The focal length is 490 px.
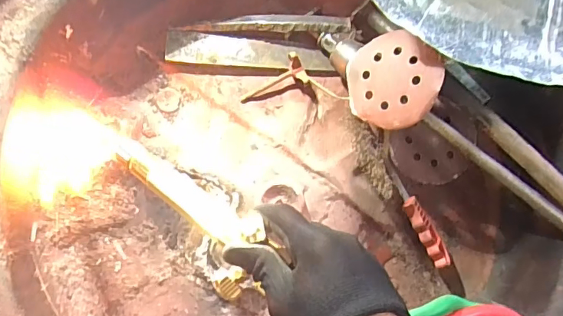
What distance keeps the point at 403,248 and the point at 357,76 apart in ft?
0.775

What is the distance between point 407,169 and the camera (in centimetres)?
64.2

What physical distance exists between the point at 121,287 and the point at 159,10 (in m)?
0.348

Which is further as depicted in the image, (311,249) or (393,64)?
(393,64)

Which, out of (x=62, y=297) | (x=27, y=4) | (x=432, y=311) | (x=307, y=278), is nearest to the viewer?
(x=307, y=278)

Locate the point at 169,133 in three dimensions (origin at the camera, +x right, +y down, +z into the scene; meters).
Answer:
(-0.142, -0.031, 0.619)

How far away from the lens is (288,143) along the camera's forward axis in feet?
1.983

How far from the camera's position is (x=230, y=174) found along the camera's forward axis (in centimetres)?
60.3

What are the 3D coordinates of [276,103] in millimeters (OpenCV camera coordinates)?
(-6, -70, 629)

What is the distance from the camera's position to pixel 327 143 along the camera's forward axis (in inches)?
24.56

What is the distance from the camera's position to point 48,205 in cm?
56.1

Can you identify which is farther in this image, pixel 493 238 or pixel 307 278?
pixel 493 238

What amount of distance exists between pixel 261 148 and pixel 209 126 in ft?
0.253

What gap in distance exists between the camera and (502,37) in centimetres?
52.8

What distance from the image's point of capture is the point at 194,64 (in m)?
0.627

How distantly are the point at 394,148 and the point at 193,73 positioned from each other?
28.1cm

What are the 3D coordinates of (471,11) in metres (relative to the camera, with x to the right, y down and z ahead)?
(0.205, -0.157, 0.523)

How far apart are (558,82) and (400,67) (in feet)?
0.541

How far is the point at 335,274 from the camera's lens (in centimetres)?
32.3

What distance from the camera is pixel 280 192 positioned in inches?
21.70

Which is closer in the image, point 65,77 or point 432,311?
point 432,311

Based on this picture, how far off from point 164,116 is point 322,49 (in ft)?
0.733

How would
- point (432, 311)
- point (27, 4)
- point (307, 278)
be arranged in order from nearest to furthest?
point (307, 278) < point (432, 311) < point (27, 4)
